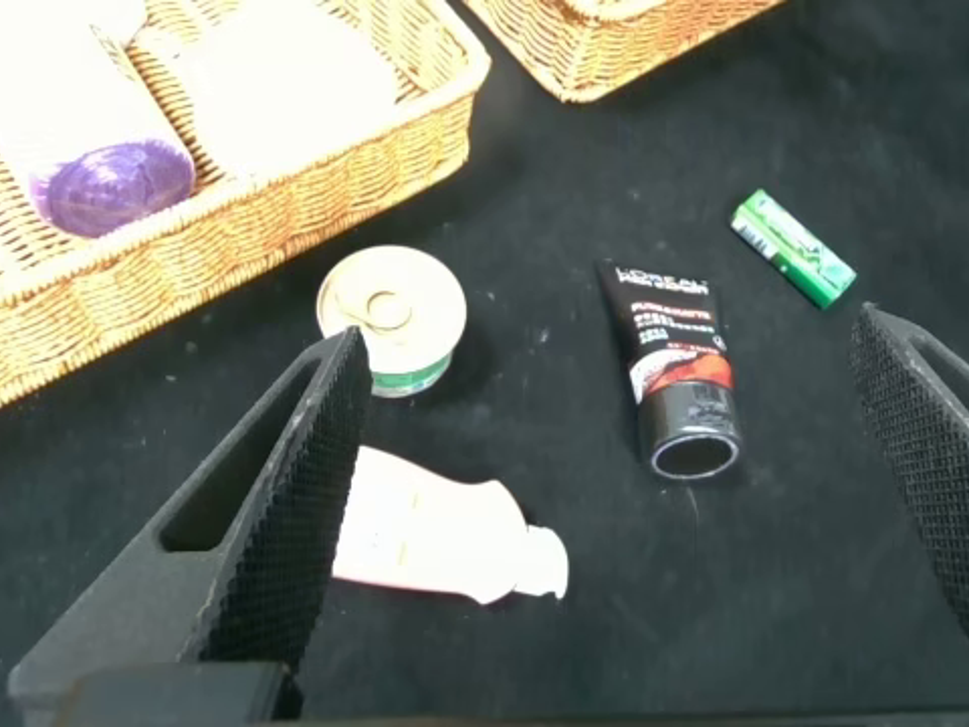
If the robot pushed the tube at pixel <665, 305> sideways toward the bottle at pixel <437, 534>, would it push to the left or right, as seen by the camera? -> left
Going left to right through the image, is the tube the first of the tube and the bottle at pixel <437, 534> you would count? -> no
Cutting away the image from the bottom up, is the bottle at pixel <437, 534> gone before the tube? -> yes
